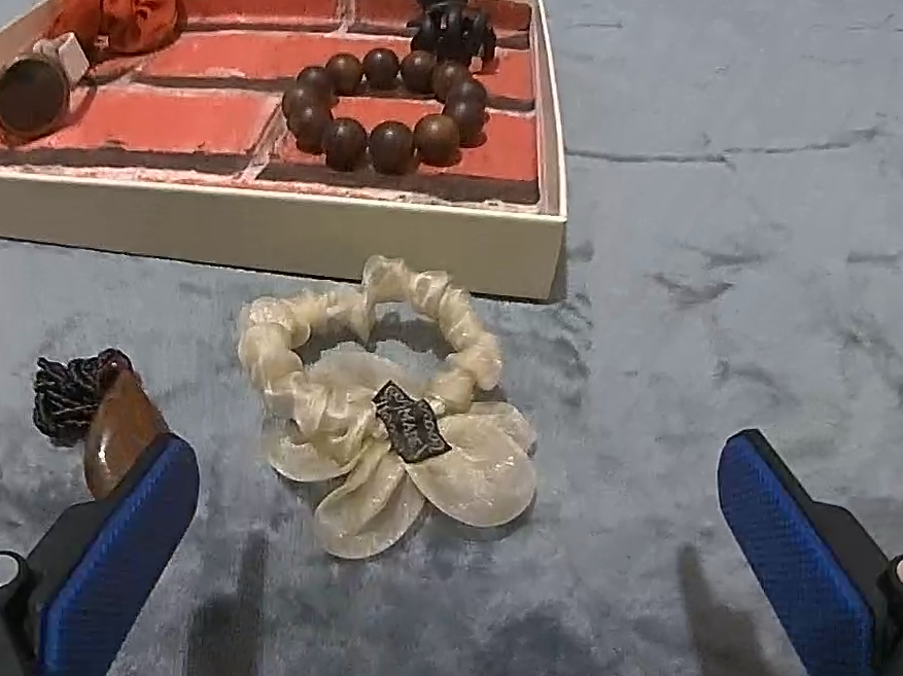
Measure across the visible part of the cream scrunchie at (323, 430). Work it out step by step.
Physical span ≈ 6.5 cm
Opposite edges: (265, 455), (500, 367)
Span in pixels = √((500 - 265)² + (455 - 367)²) = 251 px
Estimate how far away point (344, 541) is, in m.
0.140
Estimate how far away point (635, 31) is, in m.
0.414
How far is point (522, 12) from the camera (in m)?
0.374
